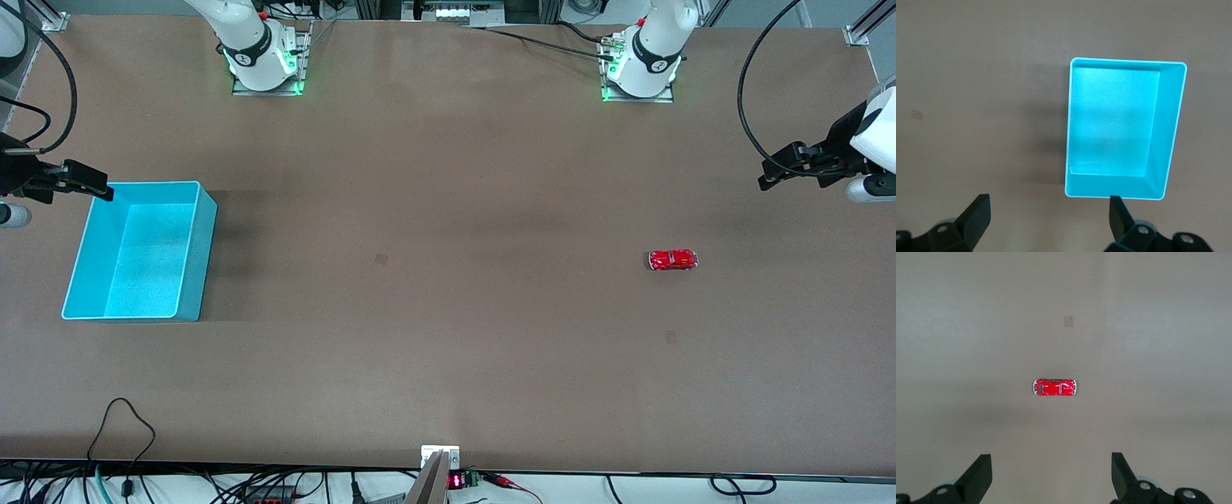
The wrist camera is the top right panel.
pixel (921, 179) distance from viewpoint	585 millimetres
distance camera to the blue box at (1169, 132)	454 millimetres
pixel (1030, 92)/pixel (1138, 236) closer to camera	Pixel (1138, 236)
